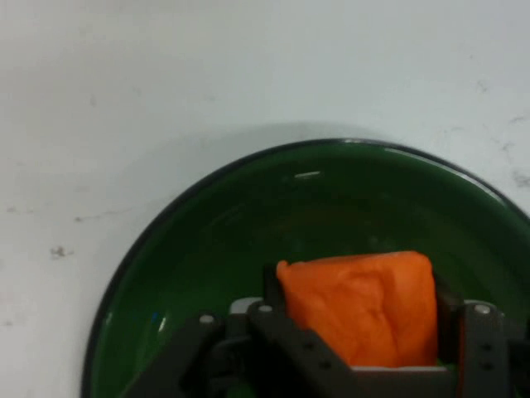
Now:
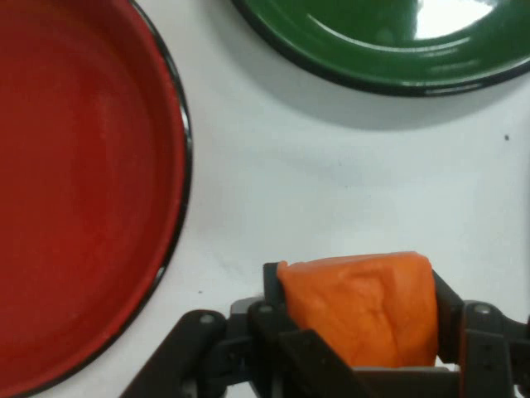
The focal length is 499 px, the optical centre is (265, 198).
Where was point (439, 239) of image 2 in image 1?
out of view
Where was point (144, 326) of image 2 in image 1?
out of view
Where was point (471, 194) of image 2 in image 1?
out of view
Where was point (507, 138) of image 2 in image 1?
out of view
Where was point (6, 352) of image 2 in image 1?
out of view
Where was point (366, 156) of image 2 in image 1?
out of view
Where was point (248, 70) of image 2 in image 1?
out of view
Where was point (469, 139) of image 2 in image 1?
out of view
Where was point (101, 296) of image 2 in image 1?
out of view
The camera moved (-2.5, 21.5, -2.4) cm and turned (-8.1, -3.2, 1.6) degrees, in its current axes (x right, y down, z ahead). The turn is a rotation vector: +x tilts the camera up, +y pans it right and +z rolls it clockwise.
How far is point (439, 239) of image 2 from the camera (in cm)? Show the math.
In image 1: out of view, so can't triangulate
Estimated depth ≈ 26.8 cm
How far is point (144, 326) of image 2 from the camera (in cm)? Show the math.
In image 1: out of view, so can't triangulate
Estimated depth ≈ 27.6 cm
